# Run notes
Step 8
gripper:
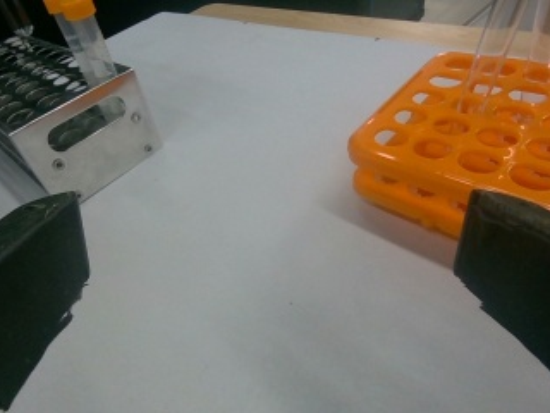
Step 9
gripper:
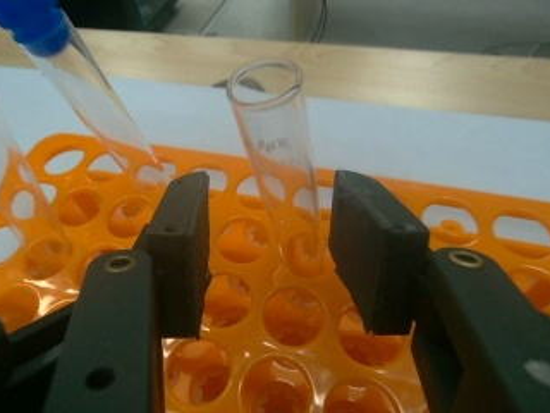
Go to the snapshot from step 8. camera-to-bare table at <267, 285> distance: 8in
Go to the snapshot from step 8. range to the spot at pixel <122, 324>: 8in
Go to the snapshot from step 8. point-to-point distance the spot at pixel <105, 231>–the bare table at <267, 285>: 5in
